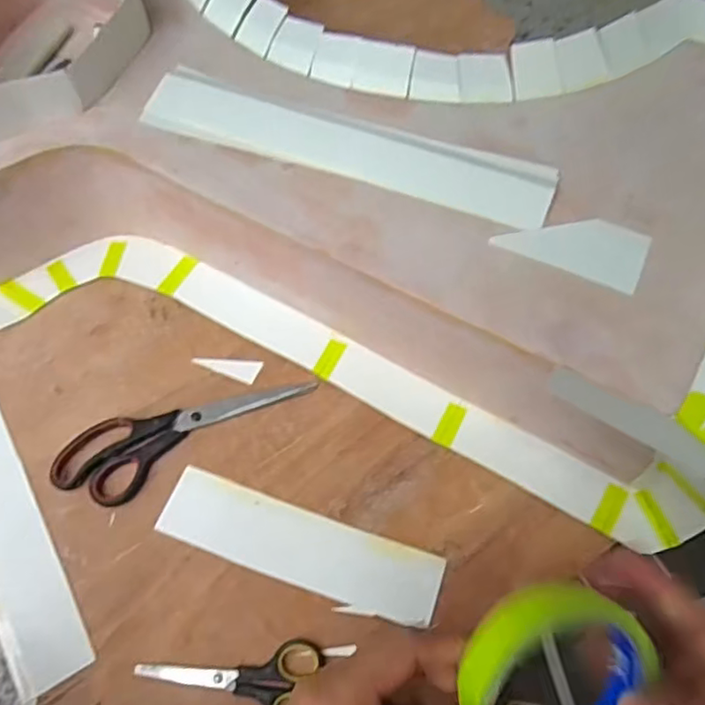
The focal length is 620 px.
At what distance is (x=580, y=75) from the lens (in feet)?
1.842

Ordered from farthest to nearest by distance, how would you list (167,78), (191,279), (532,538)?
(191,279)
(167,78)
(532,538)

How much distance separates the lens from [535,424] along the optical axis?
1.775ft

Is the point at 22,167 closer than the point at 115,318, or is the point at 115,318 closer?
the point at 22,167

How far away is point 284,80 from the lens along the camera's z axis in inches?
22.66

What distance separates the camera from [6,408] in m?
0.567

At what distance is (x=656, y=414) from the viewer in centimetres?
42.2

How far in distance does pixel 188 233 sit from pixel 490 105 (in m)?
0.308

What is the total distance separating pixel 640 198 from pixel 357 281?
244 mm

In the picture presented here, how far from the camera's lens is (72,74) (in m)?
0.535

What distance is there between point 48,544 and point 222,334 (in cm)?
23.8

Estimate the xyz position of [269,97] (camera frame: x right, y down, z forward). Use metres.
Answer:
(-0.076, -0.234, 0.566)

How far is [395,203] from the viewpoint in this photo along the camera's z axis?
1.648 ft

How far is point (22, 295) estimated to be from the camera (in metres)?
0.620

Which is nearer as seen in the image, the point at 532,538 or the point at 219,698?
the point at 219,698

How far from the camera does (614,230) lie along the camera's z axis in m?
0.487

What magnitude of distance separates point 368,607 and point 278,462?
0.467 feet

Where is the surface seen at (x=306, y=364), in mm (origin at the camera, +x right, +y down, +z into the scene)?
(-44, 12, 591)

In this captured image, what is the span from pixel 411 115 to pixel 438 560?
385 millimetres

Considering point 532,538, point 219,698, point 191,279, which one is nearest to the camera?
point 219,698

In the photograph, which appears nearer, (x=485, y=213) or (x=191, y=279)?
(x=485, y=213)

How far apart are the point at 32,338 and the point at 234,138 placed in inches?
11.00

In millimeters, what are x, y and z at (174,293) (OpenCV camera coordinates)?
(-181, -60, 627)
